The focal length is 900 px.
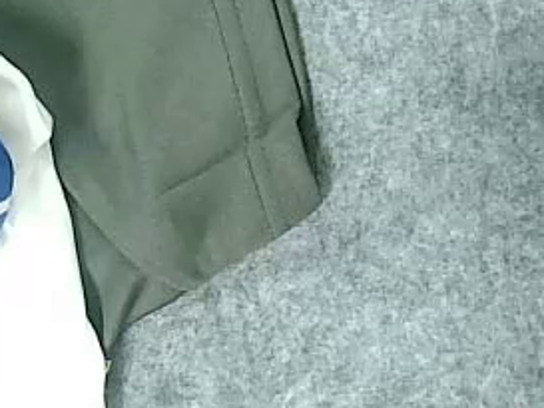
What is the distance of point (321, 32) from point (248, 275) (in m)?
0.064

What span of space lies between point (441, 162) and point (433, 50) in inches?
1.07

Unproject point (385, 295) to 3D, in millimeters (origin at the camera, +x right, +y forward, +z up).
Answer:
(29, 230, -23)

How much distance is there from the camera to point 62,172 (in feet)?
0.772

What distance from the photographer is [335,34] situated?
8.99 inches

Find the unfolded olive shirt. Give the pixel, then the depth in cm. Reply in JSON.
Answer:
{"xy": [144, 74], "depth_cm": 23.4}

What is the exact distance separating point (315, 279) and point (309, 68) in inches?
2.09

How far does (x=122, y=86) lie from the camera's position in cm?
23.4

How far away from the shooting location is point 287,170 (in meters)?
0.229

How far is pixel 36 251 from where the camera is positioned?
0.232 m

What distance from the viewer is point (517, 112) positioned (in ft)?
0.727

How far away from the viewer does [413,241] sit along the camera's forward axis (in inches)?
8.98

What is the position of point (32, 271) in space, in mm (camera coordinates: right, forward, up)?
(-59, 233, -17)

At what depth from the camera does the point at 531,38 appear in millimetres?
220

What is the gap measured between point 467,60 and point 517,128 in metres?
0.021
